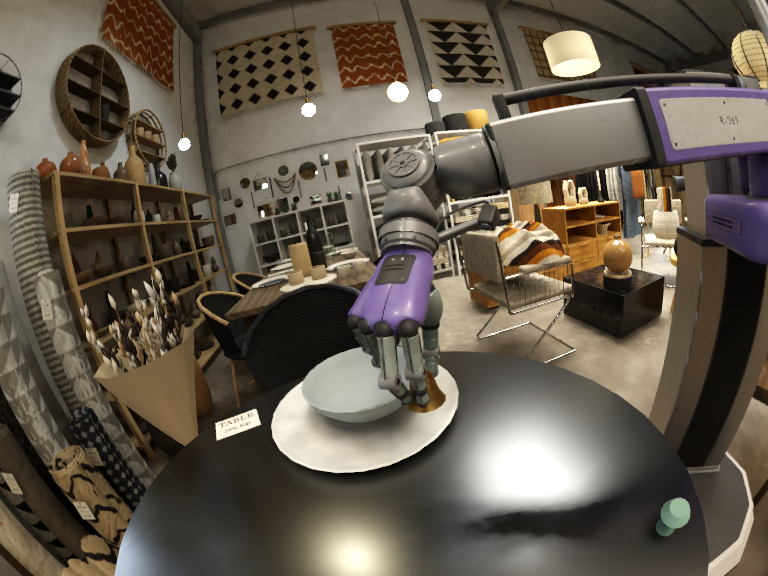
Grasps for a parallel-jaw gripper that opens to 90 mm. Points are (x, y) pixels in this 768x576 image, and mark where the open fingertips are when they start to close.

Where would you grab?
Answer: [[649, 510], [685, 537]]

